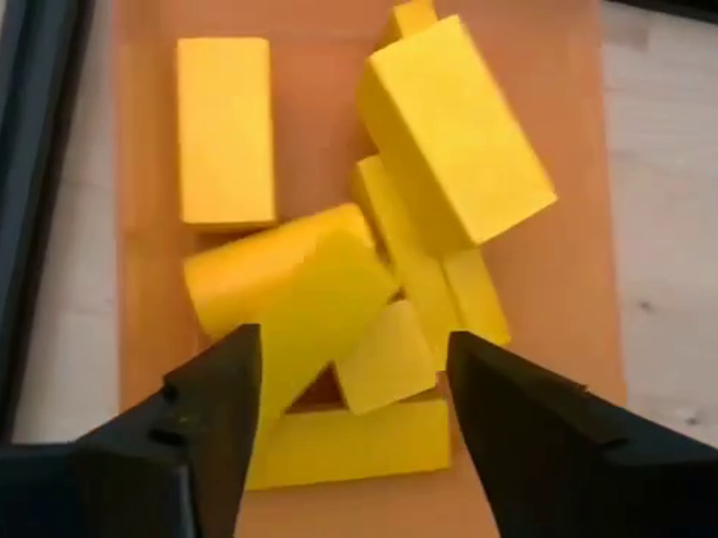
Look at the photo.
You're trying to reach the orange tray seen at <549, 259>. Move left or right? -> Going by the photo, right.
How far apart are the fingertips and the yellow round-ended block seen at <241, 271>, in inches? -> 2.3 in, roughly.
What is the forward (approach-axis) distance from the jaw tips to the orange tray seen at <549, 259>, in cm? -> Approximately 8.9 cm.
